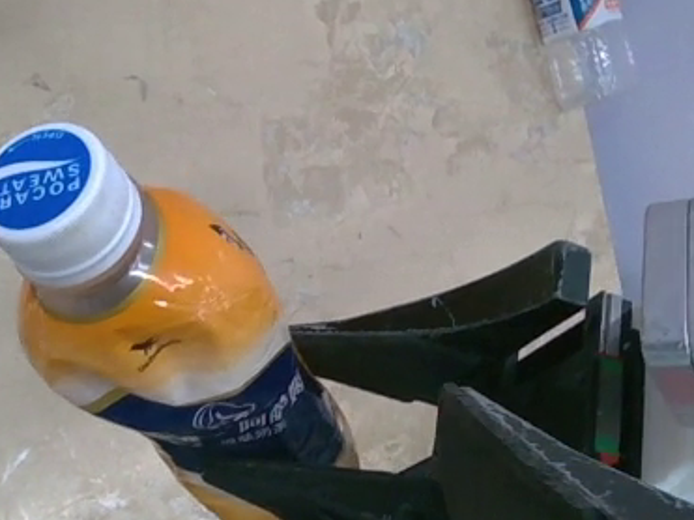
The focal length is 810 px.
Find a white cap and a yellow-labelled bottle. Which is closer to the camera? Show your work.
White cap: at (55, 193), depth ≈ 15.8 cm
Yellow-labelled bottle: at (154, 332), depth ≈ 18.3 cm
Depths: 15.8 < 18.3
Closer: white cap
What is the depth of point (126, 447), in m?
0.53
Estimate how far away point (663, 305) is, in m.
0.17
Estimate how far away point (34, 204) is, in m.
0.16
